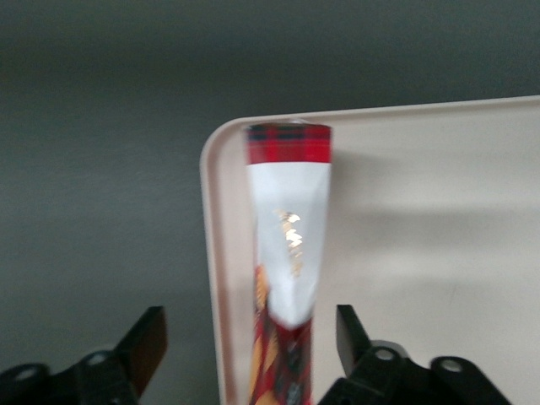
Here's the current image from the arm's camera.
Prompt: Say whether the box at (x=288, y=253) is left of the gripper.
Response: no

